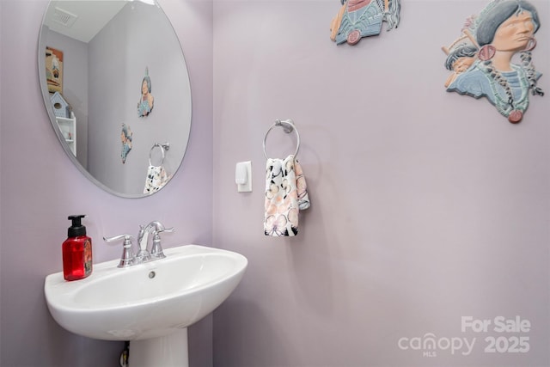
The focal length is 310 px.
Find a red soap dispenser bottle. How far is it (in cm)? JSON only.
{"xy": [76, 251], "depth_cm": 97.4}
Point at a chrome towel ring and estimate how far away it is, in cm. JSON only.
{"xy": [287, 130], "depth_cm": 126.1}
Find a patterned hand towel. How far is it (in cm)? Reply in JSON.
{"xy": [284, 196], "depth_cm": 116.1}
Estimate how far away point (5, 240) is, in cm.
93.3
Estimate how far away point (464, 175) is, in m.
0.956
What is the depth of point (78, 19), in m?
1.101
